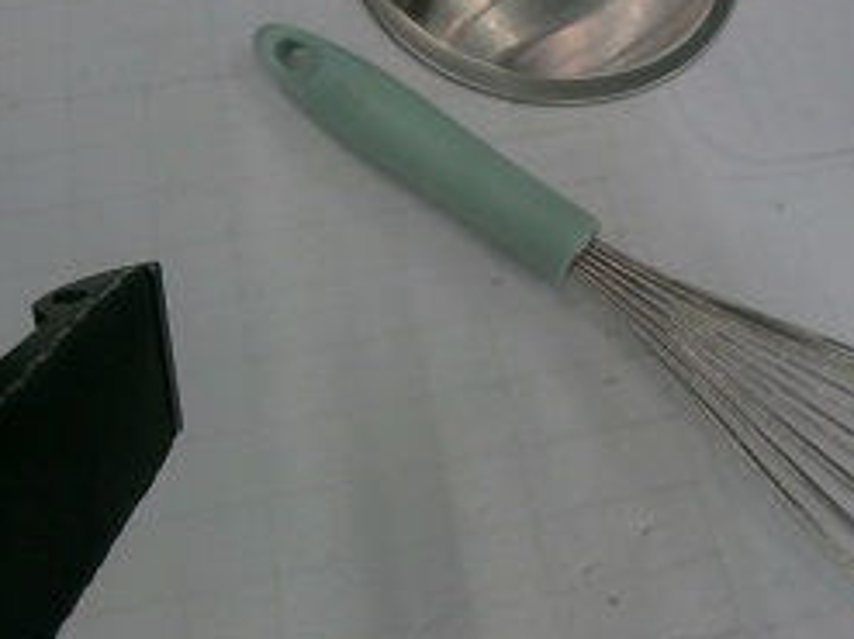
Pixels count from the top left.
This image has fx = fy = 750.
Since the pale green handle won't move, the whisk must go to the left in the image to meet it.
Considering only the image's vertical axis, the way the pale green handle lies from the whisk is up.
